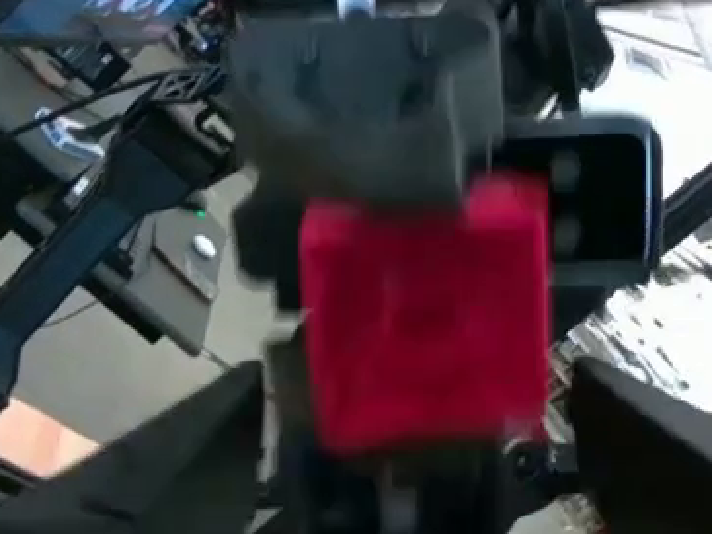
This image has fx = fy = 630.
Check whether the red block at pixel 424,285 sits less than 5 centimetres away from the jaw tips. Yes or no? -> yes
